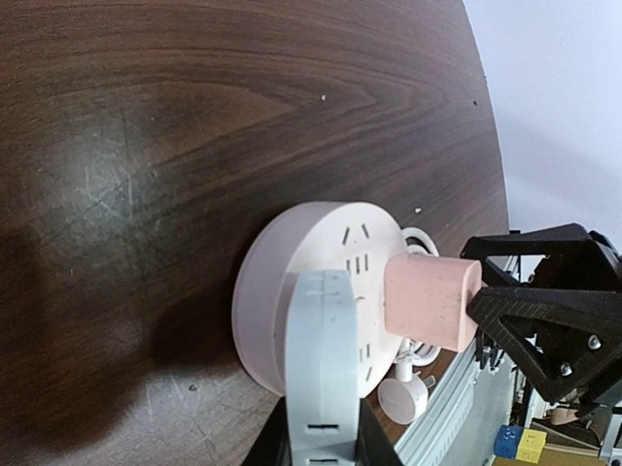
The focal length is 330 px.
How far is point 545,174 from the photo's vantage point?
483 mm

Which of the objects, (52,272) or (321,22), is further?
(321,22)

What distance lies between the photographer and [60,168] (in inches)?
3.27

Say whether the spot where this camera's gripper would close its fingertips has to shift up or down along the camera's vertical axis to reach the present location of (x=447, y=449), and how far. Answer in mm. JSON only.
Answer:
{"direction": "down", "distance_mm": 207}

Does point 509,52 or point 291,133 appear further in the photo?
point 509,52

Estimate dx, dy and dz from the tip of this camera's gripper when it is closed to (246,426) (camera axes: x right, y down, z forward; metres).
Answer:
(-0.036, 0.034, 0.043)

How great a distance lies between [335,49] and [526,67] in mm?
470

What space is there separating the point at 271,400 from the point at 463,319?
0.327 feet

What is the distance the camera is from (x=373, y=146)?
0.209 m

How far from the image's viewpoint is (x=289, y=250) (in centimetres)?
11.7

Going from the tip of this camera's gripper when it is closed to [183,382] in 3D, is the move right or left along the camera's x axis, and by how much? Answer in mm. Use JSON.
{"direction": "left", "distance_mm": 56}

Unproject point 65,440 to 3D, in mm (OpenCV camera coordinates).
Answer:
(-91, 71, 78)

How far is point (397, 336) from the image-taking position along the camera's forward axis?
0.173m

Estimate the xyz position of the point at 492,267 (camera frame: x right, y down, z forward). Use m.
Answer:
(0.096, 0.014, 0.165)

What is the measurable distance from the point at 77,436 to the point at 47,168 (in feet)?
0.310

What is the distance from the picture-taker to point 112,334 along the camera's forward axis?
0.317 feet

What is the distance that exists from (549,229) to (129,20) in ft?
0.759

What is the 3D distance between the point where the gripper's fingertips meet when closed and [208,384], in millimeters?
58

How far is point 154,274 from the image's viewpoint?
109 millimetres

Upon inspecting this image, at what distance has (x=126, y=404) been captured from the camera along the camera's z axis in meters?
0.098

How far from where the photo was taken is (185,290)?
0.388ft

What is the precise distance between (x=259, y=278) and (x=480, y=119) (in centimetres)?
43.7

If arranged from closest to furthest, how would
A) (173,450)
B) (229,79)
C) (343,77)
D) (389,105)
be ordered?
(173,450), (229,79), (343,77), (389,105)

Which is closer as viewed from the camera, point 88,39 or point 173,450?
point 88,39

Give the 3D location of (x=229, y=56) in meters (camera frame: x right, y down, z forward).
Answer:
(-0.041, -0.085, 0.129)

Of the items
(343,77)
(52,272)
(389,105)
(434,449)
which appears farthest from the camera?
(434,449)

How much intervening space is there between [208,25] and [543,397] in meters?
0.240
